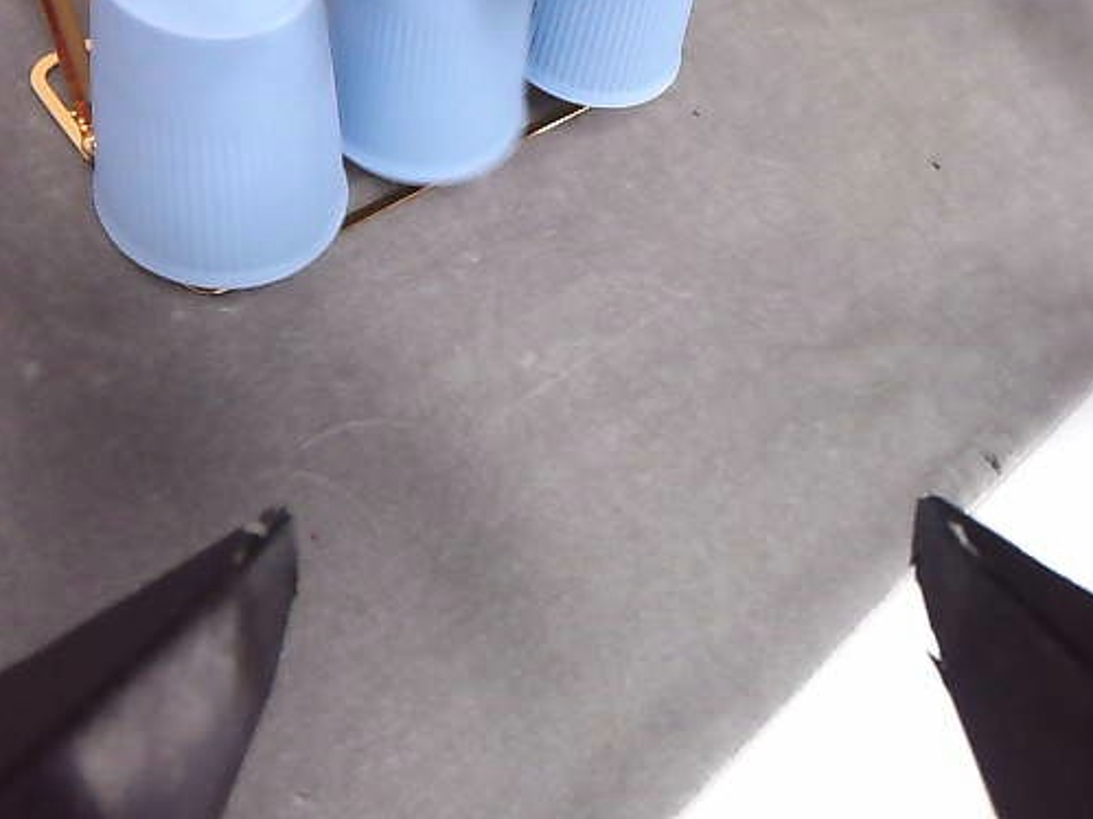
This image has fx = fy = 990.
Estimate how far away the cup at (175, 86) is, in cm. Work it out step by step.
True size ~ 6.6 cm
Edges: (92, 89), (331, 83)
Apparent size = sqrt((331 - 92)**2 + (89 - 83)**2) = 239 px
Depth = focal length * true size / apparent size = 990 * 6.6 / 239 = 27.3 cm
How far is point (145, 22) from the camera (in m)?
0.253
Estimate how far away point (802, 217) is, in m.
0.471
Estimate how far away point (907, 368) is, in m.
0.443
